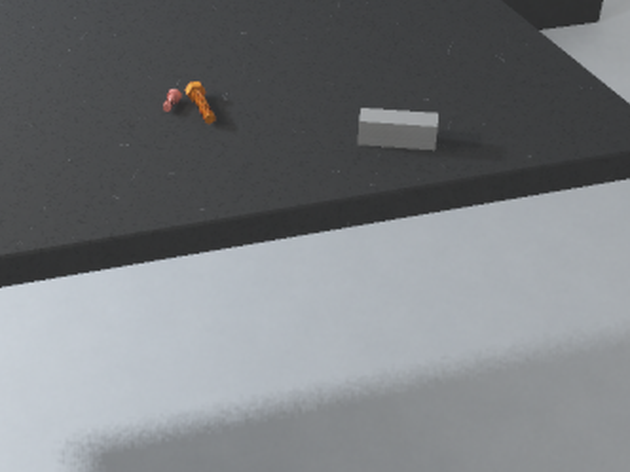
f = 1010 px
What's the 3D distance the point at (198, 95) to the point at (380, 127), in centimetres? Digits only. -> 17.3
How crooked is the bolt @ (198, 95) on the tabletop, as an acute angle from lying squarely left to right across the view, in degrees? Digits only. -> 71
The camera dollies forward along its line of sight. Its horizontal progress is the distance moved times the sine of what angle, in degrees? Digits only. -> 54
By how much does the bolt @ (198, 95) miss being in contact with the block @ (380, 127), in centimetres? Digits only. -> 12.7
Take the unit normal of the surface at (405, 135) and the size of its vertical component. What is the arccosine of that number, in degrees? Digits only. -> 89
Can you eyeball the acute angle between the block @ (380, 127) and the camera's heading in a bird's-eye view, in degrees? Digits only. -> 85
